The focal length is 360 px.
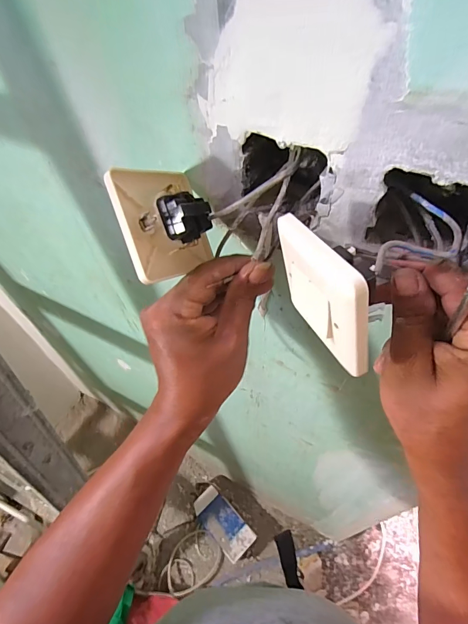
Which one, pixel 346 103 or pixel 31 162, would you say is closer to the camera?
pixel 346 103

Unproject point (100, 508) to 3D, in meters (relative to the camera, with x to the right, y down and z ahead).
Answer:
(-0.103, 0.152, 0.278)

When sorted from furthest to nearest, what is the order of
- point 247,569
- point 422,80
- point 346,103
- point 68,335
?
point 247,569 > point 68,335 > point 346,103 > point 422,80

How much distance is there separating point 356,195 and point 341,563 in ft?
4.366

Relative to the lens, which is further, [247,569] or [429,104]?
[247,569]

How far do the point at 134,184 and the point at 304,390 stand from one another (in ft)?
1.112

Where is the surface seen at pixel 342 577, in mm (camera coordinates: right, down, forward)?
(351, 856, 1160)

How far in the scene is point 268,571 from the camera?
1177 mm

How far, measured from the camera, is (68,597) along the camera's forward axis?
265mm

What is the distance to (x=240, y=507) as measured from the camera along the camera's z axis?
1.293 meters

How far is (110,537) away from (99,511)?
0.021 meters

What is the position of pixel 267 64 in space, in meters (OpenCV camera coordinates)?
(0.019, -0.138, 0.201)

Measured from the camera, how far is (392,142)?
0.647 feet

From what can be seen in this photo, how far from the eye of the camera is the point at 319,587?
1.144 metres

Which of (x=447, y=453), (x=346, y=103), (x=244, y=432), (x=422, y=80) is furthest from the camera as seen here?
(x=244, y=432)

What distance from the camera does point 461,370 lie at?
211 millimetres

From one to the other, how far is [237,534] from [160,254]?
3.816 feet

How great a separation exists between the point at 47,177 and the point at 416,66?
394 mm

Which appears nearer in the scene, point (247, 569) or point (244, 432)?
point (244, 432)

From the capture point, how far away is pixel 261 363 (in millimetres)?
480

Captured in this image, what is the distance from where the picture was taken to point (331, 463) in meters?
0.663

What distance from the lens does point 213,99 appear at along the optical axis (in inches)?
9.21

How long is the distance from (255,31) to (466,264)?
0.184 m
